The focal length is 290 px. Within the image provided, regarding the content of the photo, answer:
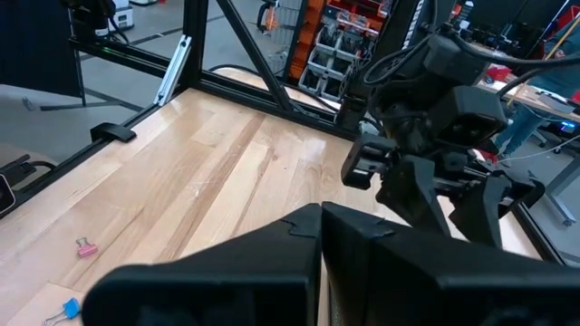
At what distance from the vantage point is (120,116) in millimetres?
1808

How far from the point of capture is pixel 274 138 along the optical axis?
56.4 centimetres

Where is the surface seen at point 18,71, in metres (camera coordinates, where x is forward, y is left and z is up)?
(1.648, 1.550, 0.529)

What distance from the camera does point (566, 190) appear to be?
261.7 cm

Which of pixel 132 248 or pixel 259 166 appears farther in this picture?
pixel 259 166

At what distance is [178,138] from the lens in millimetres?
488

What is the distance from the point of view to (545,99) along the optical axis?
2030 millimetres

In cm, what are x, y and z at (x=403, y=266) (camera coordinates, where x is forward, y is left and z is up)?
(5.2, -2.0, -1.8)

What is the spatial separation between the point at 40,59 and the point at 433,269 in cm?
221.0

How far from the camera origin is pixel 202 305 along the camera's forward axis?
0.041 metres

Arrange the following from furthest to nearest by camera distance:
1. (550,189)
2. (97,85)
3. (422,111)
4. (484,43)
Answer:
1. (484,43)
2. (550,189)
3. (97,85)
4. (422,111)

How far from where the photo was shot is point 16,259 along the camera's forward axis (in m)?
0.277

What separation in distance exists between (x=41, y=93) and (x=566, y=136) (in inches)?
196.56

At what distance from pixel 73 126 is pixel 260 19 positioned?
2431 millimetres

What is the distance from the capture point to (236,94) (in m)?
0.631

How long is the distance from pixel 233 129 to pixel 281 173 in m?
0.137

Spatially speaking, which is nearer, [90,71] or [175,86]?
[175,86]

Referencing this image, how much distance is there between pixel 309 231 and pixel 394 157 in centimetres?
23.0

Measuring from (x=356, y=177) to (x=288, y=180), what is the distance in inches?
7.97

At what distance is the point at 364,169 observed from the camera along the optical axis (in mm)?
282

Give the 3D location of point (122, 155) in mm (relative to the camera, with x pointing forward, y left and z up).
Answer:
(422, 245, 13)

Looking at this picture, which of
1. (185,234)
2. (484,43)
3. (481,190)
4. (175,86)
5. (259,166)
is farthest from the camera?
(484,43)

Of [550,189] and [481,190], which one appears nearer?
[481,190]
